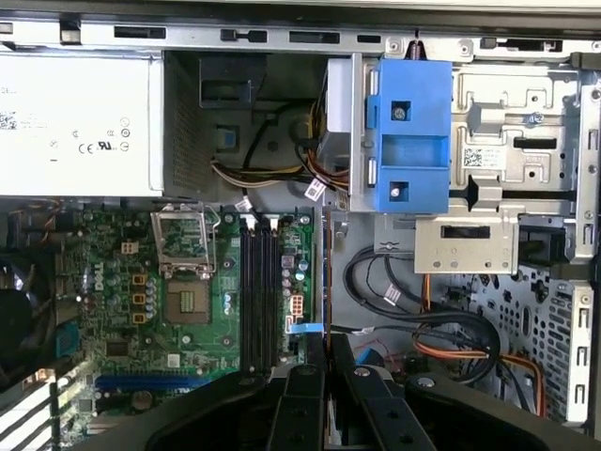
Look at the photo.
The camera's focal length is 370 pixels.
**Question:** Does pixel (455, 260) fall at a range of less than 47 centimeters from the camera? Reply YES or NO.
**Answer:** YES.

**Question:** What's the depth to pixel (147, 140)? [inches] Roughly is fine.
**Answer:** ~8 inches.

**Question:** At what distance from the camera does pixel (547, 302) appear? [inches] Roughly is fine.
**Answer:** ~10 inches.

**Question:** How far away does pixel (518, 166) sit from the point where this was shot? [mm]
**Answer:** ~211 millimeters.

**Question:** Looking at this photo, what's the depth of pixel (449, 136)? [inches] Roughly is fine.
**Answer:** ~8 inches.

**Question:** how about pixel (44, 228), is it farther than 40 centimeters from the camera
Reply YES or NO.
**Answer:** NO.

